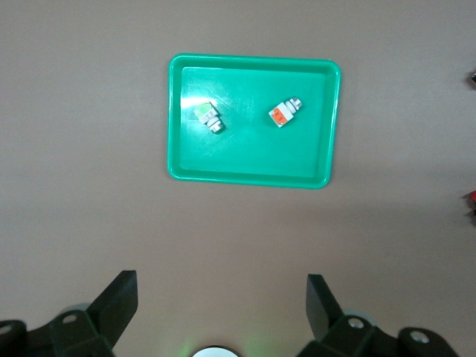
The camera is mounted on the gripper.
Operator: Could you tell me the width of the green tray? No need to be exact.
Robot: 34 cm
Operator: The green-topped located at (x=209, y=117) and the green tray located at (x=253, y=157): distance? No need to be exact.
Robot: 12 cm
